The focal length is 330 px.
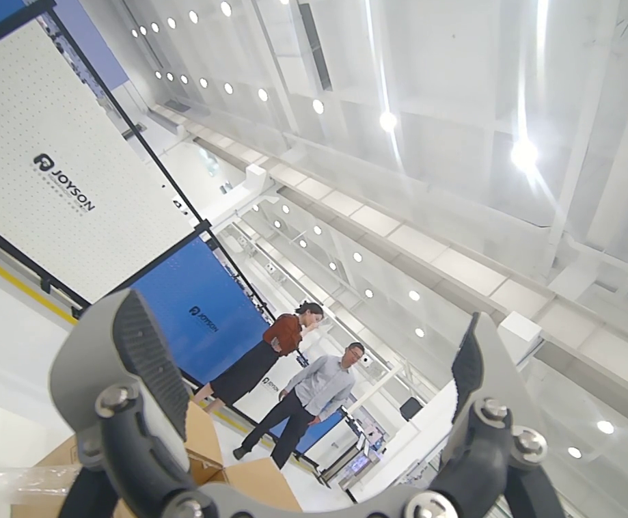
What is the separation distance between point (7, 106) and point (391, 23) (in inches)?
281.86

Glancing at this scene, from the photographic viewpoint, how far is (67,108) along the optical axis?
1.822 meters

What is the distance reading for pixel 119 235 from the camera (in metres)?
2.266

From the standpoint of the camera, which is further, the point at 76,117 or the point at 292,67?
the point at 292,67

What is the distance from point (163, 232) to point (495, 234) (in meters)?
7.539

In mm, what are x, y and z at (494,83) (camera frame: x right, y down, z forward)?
(3284, -3216, 6223)

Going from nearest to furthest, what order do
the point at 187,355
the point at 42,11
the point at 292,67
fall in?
1. the point at 42,11
2. the point at 187,355
3. the point at 292,67

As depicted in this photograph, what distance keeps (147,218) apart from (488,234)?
7645 millimetres

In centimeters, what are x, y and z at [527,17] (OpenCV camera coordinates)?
(336.5, -383.3, 529.7)

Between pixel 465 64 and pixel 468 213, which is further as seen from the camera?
pixel 468 213

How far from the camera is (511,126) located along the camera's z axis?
21.376ft

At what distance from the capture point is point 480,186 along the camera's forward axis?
7671mm

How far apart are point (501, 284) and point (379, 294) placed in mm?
3172

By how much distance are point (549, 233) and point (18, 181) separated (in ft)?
27.412

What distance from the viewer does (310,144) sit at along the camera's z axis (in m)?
9.982

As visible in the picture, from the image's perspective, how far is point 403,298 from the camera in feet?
30.056

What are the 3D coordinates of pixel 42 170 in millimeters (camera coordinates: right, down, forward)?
(-1568, -516, 1861)

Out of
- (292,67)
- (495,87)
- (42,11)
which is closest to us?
(42,11)

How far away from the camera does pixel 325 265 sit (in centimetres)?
1004.8

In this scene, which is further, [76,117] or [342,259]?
[342,259]

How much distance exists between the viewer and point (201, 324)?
9.789ft

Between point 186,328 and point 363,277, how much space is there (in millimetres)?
7290

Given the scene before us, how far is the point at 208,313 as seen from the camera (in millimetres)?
2977
